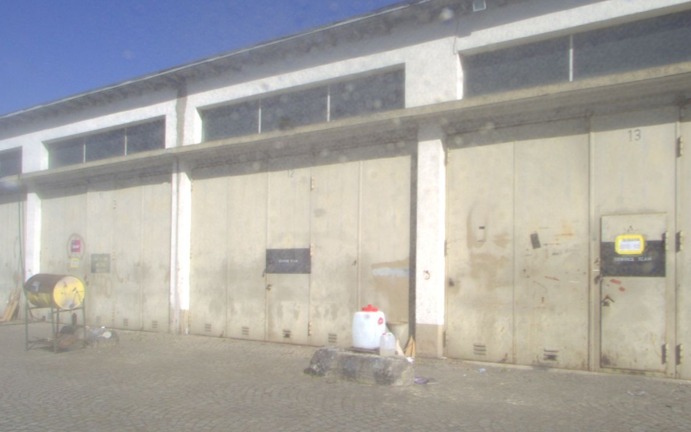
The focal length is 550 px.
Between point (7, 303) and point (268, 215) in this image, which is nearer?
point (268, 215)

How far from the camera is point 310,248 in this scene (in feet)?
34.1

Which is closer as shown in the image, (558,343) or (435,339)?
(558,343)

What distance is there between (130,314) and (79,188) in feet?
12.4

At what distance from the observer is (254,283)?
36.3 ft

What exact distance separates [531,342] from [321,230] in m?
4.24

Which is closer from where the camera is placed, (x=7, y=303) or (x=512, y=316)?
(x=512, y=316)

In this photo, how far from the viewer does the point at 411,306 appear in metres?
9.18

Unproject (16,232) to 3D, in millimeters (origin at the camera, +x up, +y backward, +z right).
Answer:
(-470, -16120, -9604)

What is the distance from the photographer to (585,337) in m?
7.71

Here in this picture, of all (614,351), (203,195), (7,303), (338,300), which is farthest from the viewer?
(7,303)

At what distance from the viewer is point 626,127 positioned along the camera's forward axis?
7.72 meters

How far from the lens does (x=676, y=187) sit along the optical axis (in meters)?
7.32

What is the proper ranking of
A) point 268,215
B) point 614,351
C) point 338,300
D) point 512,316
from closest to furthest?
point 614,351 → point 512,316 → point 338,300 → point 268,215

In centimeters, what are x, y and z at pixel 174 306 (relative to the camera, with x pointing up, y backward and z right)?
(-193, -1207, -378)

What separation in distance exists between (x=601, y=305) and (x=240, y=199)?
710 centimetres

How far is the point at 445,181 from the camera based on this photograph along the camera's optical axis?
29.8ft

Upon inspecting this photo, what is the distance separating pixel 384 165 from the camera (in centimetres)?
972

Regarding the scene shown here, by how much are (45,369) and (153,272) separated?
4.91 m

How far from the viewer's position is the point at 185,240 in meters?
12.1

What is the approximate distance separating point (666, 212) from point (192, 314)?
918 cm

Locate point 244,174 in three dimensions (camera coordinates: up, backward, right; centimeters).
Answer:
(81, -1149, -209)

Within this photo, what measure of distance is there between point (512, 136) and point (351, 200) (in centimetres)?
300
